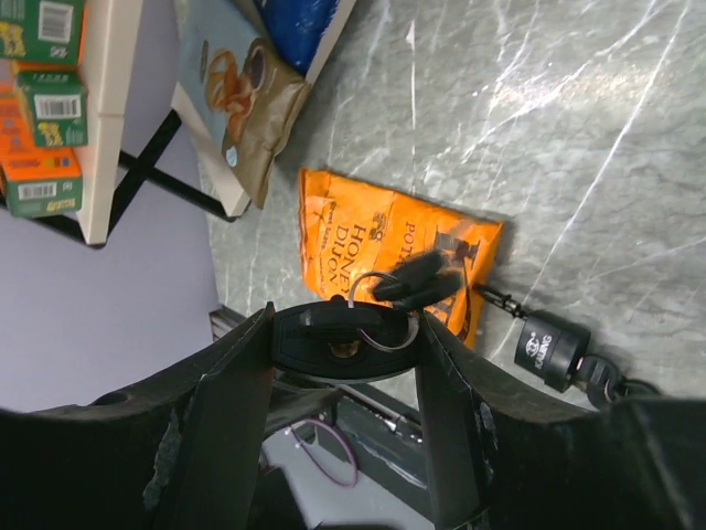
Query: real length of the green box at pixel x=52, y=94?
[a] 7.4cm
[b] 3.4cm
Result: [a] 7.4cm
